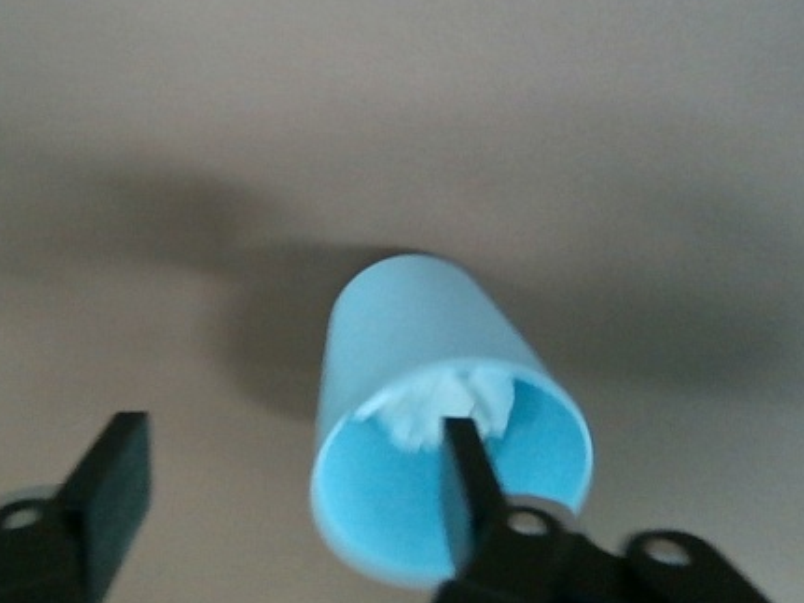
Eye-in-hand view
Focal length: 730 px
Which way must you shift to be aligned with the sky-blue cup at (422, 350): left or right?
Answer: Right
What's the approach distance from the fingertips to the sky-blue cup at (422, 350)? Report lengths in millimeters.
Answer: 25 mm
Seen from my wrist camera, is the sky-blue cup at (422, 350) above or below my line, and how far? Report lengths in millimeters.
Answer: Up by 21 mm
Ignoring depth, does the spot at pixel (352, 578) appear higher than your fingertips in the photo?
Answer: No
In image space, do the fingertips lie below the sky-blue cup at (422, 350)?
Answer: Yes
